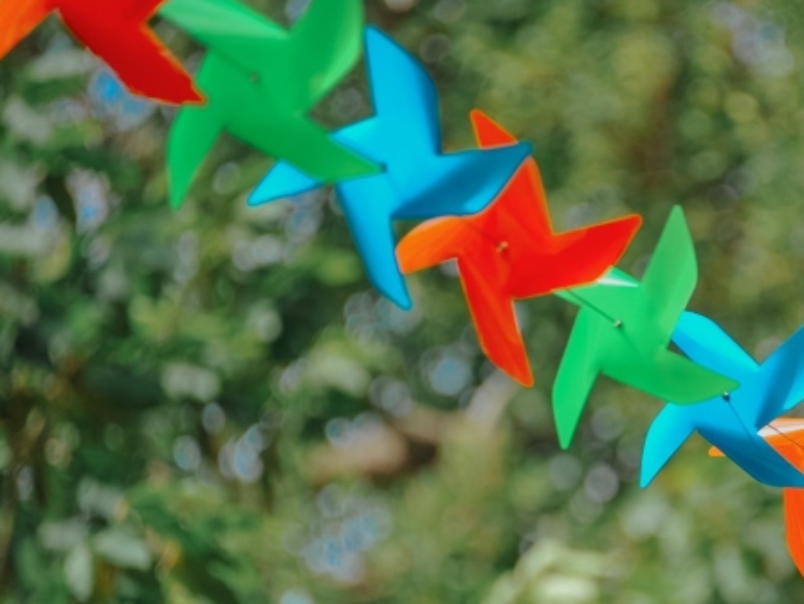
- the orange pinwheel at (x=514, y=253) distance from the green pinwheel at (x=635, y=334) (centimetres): 7.6
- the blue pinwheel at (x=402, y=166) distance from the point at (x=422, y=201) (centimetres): 1.8
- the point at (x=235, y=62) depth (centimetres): 105.1
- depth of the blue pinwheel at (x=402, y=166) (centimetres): 110.0
